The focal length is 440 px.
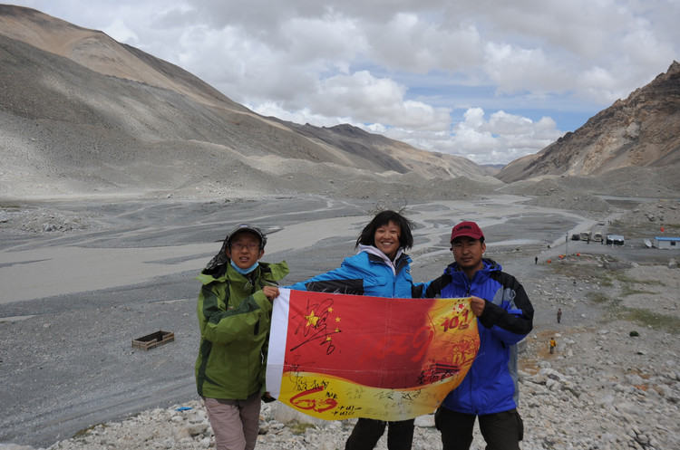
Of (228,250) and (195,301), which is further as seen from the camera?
(195,301)

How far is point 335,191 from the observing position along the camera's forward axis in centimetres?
6662

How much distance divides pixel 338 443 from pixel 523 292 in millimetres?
2854

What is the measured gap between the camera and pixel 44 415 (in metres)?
6.99

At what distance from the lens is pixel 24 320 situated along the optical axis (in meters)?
11.7

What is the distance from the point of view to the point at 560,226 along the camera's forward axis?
34.4 metres

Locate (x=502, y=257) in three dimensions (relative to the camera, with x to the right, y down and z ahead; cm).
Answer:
(810, 163, 2184)

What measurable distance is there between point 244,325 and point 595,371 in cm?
774

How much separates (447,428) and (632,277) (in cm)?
1748

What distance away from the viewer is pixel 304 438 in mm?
4797

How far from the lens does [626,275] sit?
1738 centimetres

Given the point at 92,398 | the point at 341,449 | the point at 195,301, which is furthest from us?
the point at 195,301

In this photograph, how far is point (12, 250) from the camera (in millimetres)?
21781

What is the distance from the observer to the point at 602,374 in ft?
26.0

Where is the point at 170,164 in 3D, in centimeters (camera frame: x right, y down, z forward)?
(-2614, -939, 6781)

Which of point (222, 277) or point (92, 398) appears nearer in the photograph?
point (222, 277)

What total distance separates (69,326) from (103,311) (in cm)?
127

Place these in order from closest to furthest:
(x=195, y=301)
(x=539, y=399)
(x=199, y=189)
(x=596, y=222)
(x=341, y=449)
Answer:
(x=341, y=449), (x=539, y=399), (x=195, y=301), (x=596, y=222), (x=199, y=189)

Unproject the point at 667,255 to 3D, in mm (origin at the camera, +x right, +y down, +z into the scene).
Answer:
(16485, 1550, 22062)

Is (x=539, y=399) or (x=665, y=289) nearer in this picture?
(x=539, y=399)

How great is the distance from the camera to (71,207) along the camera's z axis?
3691 cm

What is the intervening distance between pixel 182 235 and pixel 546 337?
21.5 m

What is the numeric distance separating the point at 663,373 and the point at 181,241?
73.7ft
